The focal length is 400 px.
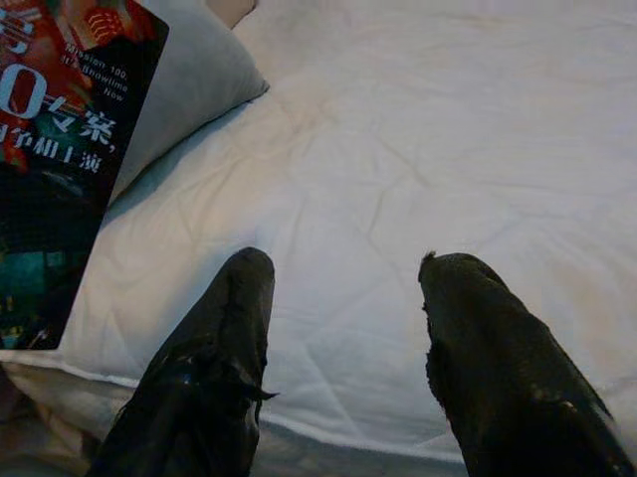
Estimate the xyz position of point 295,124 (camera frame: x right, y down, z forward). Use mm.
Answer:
(-29, -133, 486)

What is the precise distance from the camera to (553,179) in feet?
1.095

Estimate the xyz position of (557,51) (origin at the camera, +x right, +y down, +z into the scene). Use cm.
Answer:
(28.7, -21.9, 47.7)

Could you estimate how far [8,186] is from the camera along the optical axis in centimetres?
20.2

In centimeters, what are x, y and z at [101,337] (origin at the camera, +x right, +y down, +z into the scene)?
(-19.9, 9.5, 36.3)

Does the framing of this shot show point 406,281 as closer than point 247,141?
Yes

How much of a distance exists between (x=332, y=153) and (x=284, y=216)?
99 mm

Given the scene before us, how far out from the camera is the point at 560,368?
0.061 metres

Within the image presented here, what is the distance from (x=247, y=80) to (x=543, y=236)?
1.388 feet

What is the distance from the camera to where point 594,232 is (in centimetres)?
29.1

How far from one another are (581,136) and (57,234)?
420 millimetres

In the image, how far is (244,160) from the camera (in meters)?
0.452

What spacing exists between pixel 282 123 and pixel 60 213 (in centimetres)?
31.8

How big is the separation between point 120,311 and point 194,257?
0.083m

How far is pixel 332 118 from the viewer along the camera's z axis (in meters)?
0.477

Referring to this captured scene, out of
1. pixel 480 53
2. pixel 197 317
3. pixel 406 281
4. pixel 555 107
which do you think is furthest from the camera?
pixel 480 53

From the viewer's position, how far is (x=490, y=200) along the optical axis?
0.334 metres

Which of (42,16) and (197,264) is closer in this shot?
(42,16)

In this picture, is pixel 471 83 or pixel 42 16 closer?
pixel 42 16

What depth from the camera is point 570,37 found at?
0.493 metres

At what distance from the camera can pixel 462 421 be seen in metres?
0.074

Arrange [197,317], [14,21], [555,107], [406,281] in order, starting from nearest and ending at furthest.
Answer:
[197,317]
[14,21]
[406,281]
[555,107]

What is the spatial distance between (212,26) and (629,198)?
48.5cm
